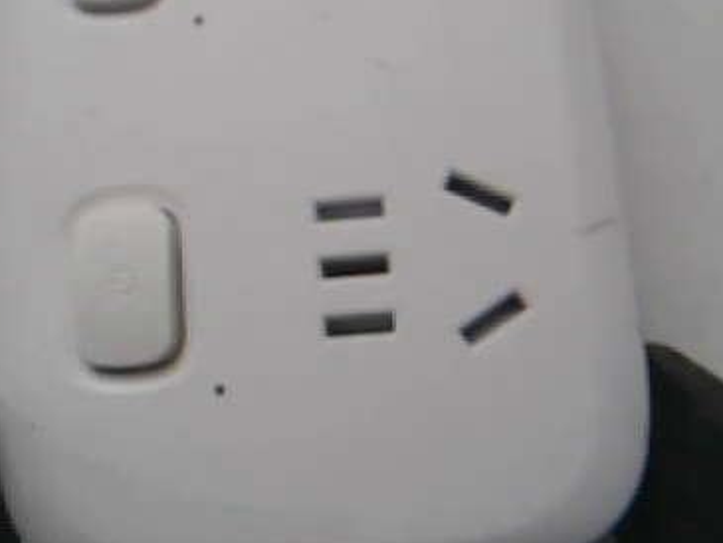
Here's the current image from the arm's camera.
* **the point at (197,133) observed depth:** 102 mm
* **the point at (702,389) camera range:** 105 mm
* **the point at (692,383) distance to camera:** 105 mm
